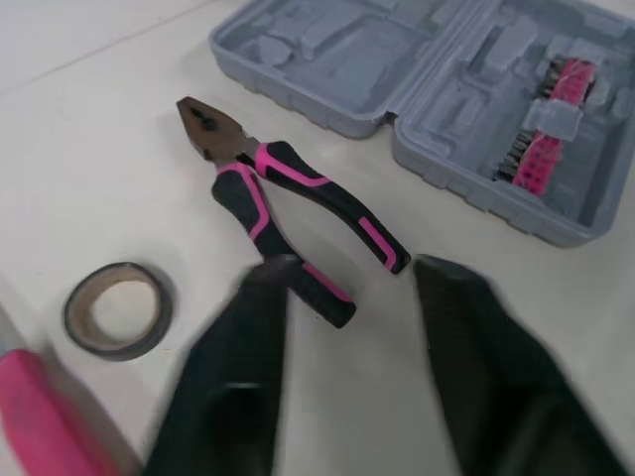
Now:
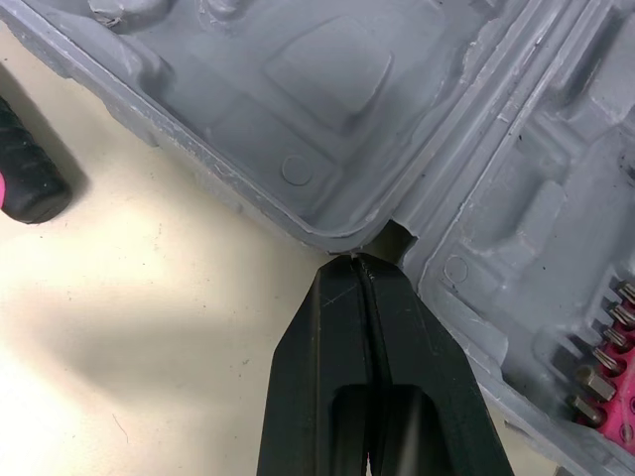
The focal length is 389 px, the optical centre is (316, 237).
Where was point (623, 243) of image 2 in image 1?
out of view
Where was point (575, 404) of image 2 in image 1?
on the gripper
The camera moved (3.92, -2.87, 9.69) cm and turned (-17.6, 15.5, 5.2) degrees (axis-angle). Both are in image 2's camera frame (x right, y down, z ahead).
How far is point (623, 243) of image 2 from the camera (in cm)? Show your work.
Match in image 1: out of view, so can't triangulate
Depth ≈ 11.9 cm
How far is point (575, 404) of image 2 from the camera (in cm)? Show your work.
Match in image 1: it moves with the camera, so can't triangulate
Depth ≈ 10.1 cm
